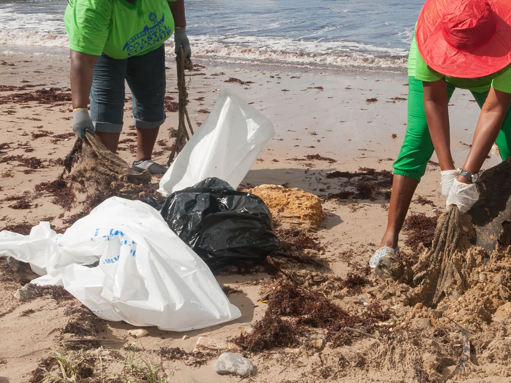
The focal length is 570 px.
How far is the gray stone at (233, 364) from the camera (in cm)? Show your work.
Opposite edges: (215, 362), (256, 368)
Actual size ≈ 15.1 cm
Apparent size = √((256 − 215)² + (368 − 362)²) = 41 px
Depth = focal length × actual size / apparent size = 570 × 15.1 / 41 = 209.9 cm
